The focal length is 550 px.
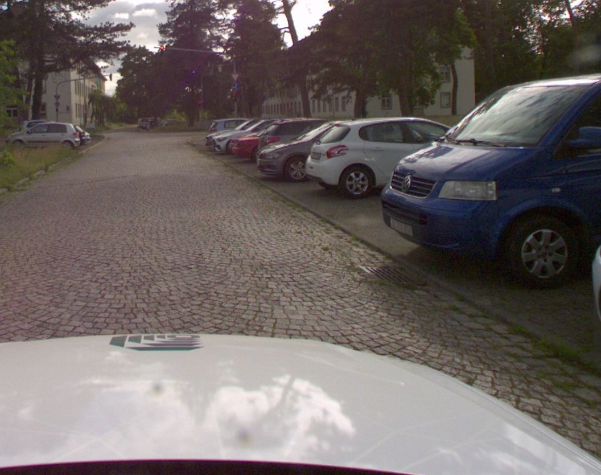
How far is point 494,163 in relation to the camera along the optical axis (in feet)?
18.8

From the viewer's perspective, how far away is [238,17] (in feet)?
213

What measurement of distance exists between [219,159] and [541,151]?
638 inches

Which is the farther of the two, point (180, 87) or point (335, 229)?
point (180, 87)

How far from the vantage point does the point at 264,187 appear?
42.3ft

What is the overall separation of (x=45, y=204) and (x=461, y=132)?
6.97 meters

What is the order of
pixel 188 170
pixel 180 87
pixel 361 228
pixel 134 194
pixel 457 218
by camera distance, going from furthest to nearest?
1. pixel 180 87
2. pixel 188 170
3. pixel 134 194
4. pixel 361 228
5. pixel 457 218

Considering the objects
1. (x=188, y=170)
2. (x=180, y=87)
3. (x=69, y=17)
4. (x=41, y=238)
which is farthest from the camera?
(x=180, y=87)

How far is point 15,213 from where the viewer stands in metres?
8.56

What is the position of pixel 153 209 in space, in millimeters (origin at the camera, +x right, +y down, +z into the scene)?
(-2394, -388, 8938)

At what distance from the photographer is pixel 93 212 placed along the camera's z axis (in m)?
8.72

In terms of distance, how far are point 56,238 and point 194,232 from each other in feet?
5.97

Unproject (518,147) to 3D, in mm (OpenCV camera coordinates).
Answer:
(1928, -859, 5770)

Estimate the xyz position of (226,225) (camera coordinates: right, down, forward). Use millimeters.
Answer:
(-1058, -146, 7944)

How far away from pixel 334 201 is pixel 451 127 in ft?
12.7

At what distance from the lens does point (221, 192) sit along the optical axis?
1142cm

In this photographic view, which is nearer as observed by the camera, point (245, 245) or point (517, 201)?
point (517, 201)

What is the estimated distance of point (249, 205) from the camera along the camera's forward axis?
9.81m

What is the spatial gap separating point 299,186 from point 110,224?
5.91m

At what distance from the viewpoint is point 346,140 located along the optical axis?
1107 cm

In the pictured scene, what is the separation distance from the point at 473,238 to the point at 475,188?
451mm

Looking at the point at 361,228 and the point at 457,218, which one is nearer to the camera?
the point at 457,218

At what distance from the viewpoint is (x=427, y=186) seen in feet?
20.0
